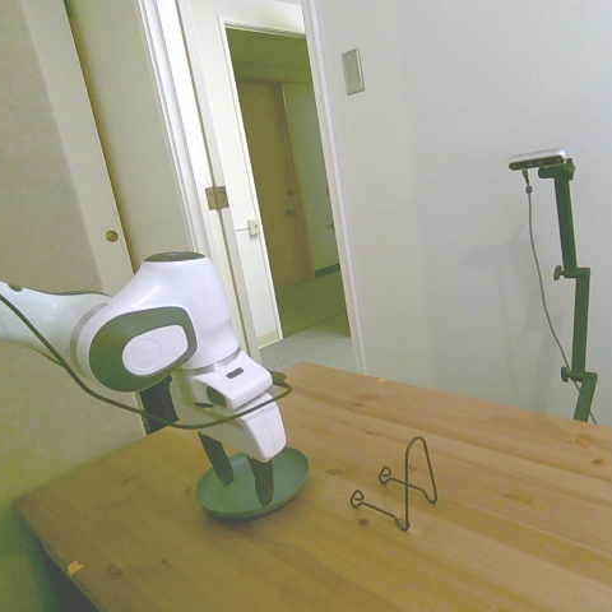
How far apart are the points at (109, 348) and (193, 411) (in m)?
0.207
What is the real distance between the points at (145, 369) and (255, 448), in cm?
16.4
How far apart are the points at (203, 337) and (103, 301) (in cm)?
11.2
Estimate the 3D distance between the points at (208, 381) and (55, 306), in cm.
18.7
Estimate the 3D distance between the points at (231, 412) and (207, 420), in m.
0.091
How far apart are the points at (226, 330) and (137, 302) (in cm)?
11.1
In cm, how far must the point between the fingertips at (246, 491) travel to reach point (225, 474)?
4.3
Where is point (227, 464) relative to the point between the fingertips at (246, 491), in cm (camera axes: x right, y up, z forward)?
-3.2, 3.2, 1.8
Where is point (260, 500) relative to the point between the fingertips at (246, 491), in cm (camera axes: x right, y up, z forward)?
3.0, 0.4, -4.2
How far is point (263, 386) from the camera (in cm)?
59.4
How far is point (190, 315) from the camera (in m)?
0.553
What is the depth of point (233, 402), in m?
0.566
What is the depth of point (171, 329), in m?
0.528
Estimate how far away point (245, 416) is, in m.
0.576
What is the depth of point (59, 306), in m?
0.560
